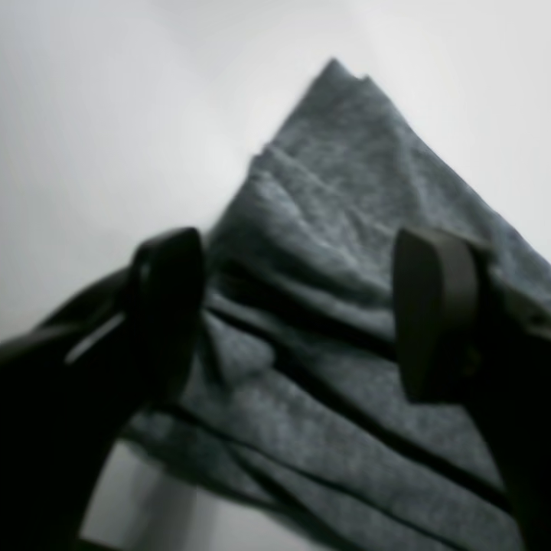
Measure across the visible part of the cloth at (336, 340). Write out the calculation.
True size ≈ 18.8 cm
Opposite edges: (214, 227), (502, 493)
Size in pixels = √((502 - 214)² + (493 - 227)²) = 392 px
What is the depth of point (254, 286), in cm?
17.7
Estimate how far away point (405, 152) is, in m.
0.21
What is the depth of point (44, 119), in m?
0.16
